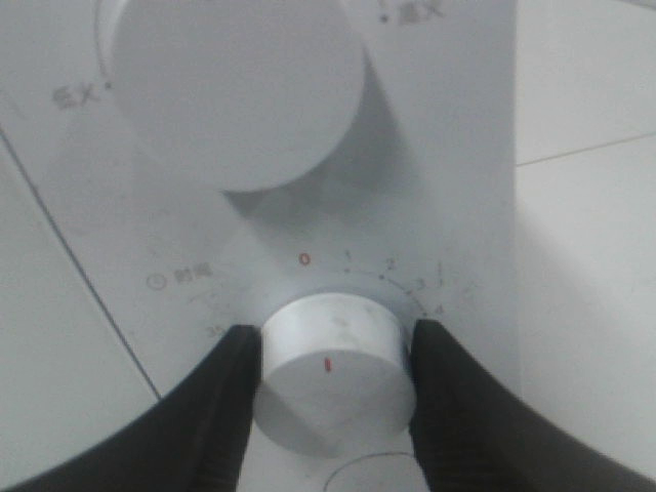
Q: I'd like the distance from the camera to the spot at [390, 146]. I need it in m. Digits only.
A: 0.103
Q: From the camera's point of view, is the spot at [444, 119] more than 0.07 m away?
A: Yes.
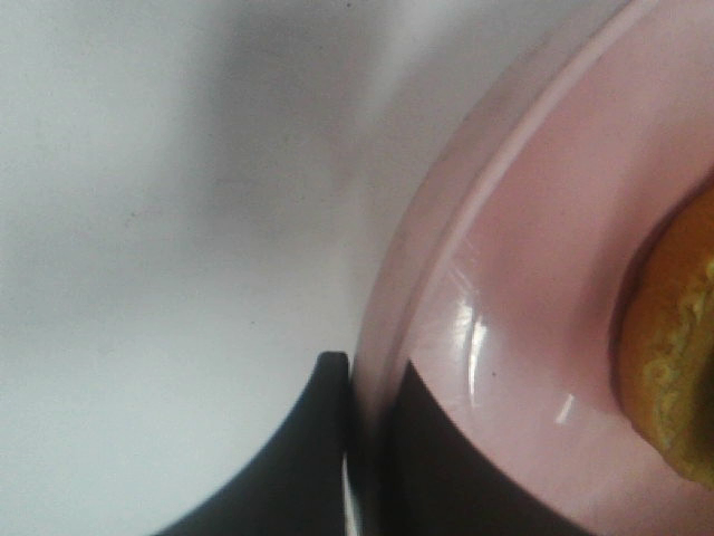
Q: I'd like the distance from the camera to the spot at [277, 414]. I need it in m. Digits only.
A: 0.193
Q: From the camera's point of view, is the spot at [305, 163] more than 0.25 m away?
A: No.
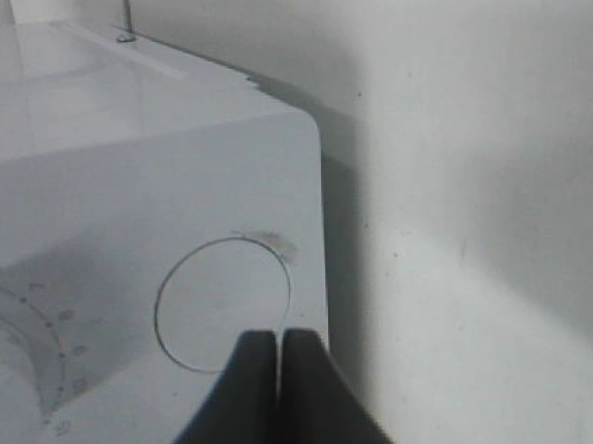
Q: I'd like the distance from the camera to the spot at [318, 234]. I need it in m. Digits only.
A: 0.186
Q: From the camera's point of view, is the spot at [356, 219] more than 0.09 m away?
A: Yes.
